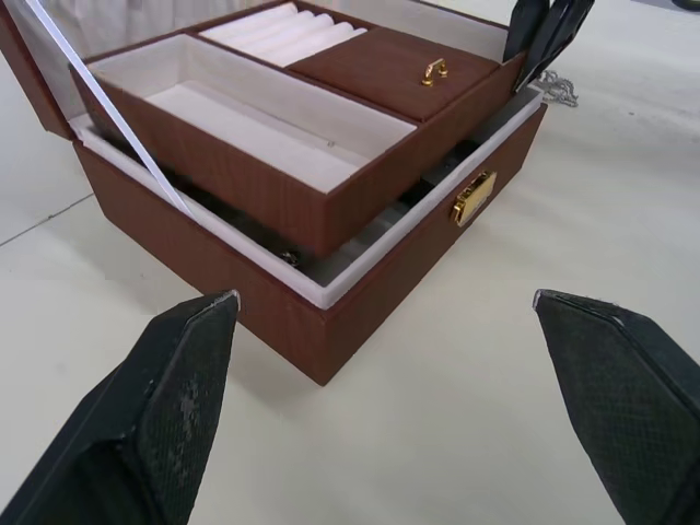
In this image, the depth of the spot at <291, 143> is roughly 22.0cm.
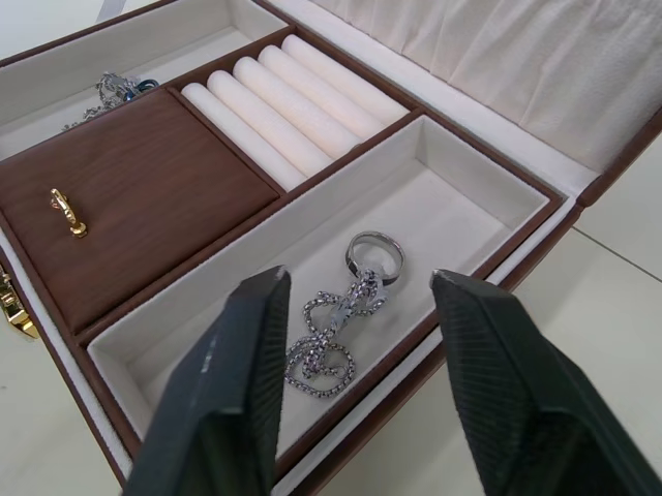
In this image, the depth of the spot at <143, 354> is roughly 12.9cm.
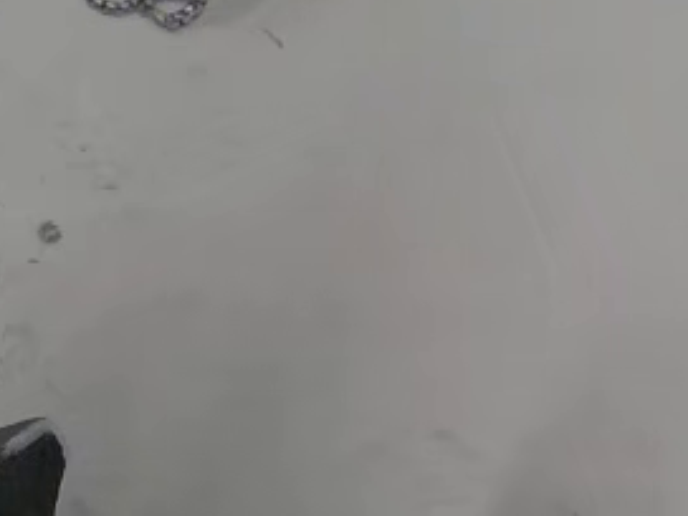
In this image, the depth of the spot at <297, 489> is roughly 13.8cm.
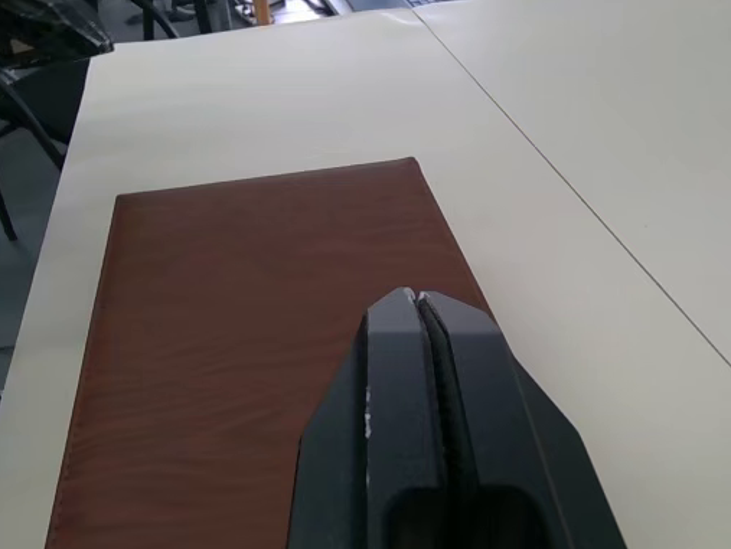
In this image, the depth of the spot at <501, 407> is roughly 6.5cm.
